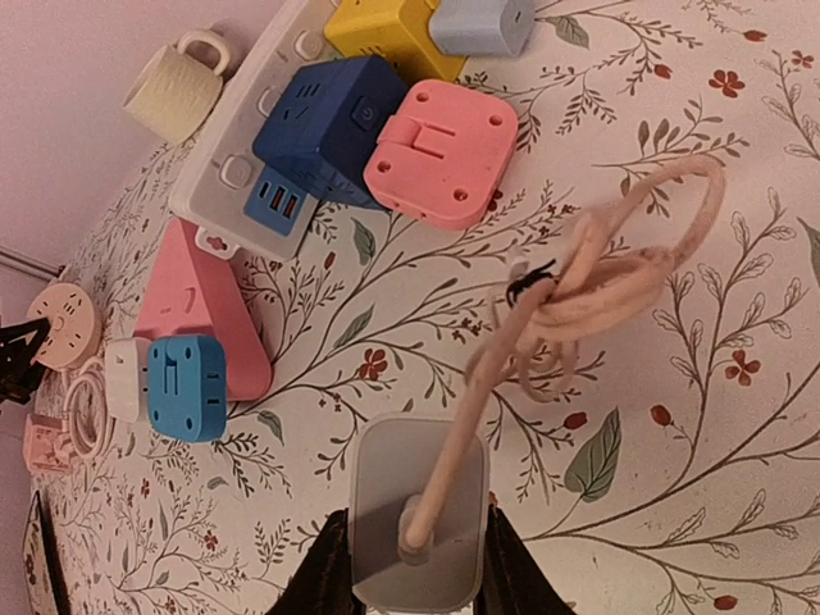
> If a text caption were centered exactly between the white power strip and the light blue plug at (465, 26), on which side of the caption would the light blue plug at (465, 26) be: left or right?
1: left 2: right
2
> Suppose the white plug at (126, 355) stays put and the dark blue cube at (317, 137) is blown toward it. Would the dark blue cube at (317, 137) drift to the right in the photo?
1: no 2: yes
1
> To pass between the white plug at (126, 355) and the dark blue cube at (317, 137) without going around either, which side of the white plug at (126, 355) should the fingers skim past, left or right?
1: right 2: left
1
> Looking from the camera, should the label 'the white power strip is on the right of the light blue plug at (465, 26)' be rejected?
1: no 2: yes
2
